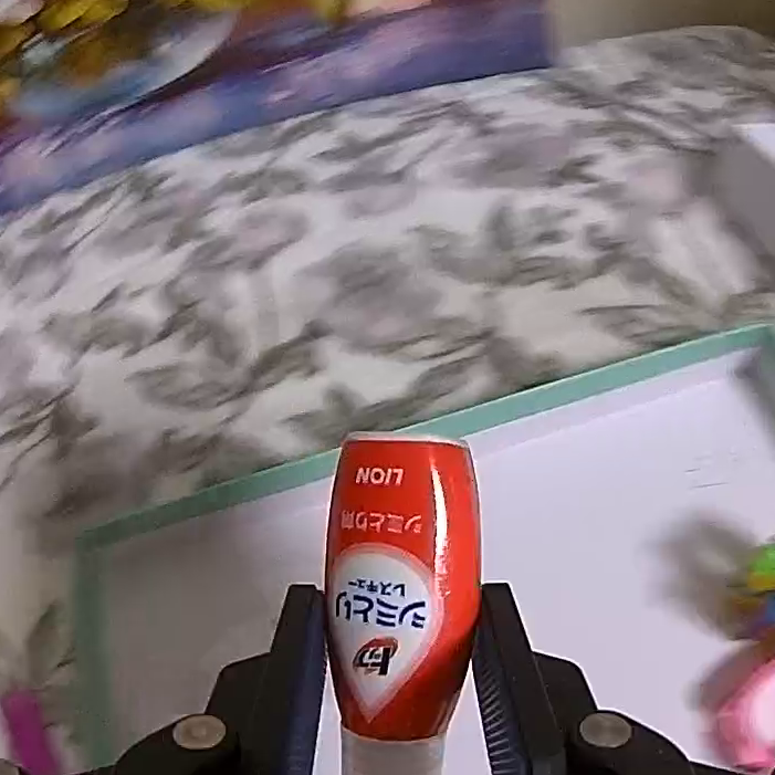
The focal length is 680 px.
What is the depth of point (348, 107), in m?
0.403
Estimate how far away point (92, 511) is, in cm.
28.1
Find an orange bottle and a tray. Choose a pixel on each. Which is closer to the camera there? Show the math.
Orange bottle: at (402, 531), depth ≈ 10.8 cm
Tray: at (629, 481), depth ≈ 24.6 cm
Depths: 10.8 < 24.6
Answer: orange bottle
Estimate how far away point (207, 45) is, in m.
0.363
